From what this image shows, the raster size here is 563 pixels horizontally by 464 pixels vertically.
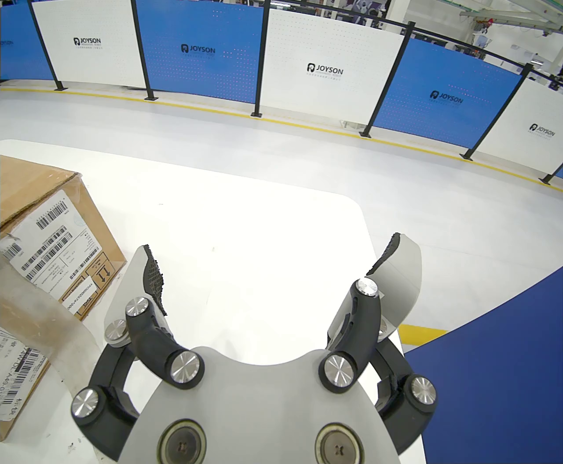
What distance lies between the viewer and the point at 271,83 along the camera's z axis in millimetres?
2349

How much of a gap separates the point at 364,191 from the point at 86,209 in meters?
1.824

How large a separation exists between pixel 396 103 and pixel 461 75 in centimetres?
66.6

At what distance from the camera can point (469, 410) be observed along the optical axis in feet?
1.713

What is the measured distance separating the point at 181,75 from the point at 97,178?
8.687 ft

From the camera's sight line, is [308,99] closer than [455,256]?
No

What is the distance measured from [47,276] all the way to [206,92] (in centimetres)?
289.4

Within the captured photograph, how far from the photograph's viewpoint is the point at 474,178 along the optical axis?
220.7 cm

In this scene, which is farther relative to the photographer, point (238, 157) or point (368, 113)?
point (368, 113)

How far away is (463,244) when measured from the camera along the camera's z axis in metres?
1.452

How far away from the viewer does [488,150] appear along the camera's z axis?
242.0 centimetres

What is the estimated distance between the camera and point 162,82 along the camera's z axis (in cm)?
248.9

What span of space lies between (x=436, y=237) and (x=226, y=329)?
1.755m

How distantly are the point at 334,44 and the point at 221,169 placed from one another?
1760 millimetres

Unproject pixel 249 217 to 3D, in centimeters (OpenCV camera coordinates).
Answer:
(-3.6, -1.9, 42.6)

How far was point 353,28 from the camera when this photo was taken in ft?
6.196

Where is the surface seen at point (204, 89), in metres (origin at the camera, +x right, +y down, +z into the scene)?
(-0.734, -1.650, 2.501)

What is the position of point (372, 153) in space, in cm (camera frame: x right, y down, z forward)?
(115.6, -80.9, 224.1)

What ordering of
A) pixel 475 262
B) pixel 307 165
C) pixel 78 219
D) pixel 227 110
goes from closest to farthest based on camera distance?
1. pixel 78 219
2. pixel 475 262
3. pixel 307 165
4. pixel 227 110

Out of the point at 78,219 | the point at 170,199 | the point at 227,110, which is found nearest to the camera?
the point at 78,219

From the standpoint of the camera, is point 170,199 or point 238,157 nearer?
point 170,199

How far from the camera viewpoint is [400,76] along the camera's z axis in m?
2.076

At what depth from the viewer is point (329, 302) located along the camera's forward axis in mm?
324
